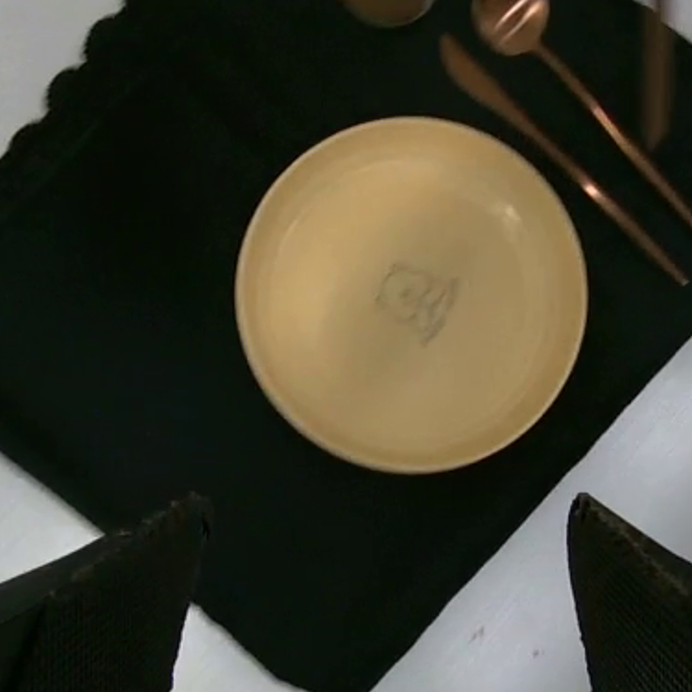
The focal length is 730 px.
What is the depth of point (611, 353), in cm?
45.0
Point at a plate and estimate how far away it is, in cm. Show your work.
Pixel: (410, 294)
Opposite edges: (411, 119), (411, 471)
Apparent span = 471 − 119 = 352 px
Real span ≈ 20.0 cm
Distance = focal length × real span ÷ apparent span = 730 × 20.0 ÷ 352 = 41.5 cm
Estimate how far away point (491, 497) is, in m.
0.44
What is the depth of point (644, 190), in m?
0.45
